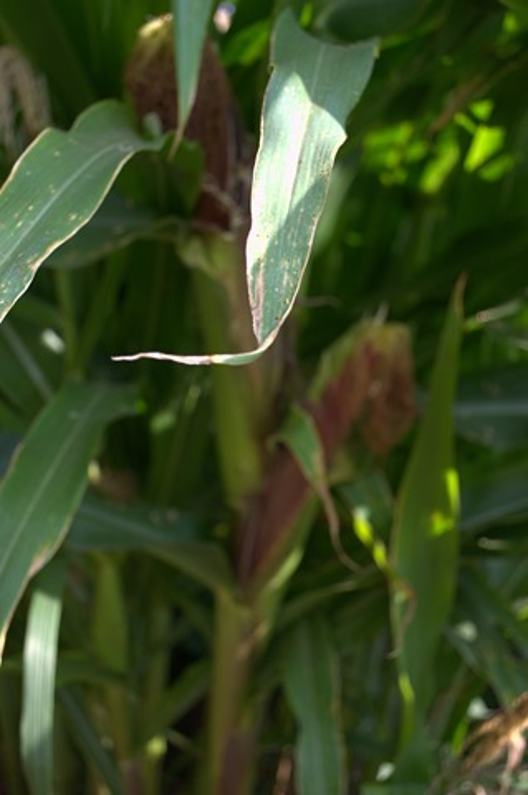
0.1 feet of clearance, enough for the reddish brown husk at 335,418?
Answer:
No
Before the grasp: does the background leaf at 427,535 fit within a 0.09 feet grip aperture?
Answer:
No
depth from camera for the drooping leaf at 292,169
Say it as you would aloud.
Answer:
Three feet
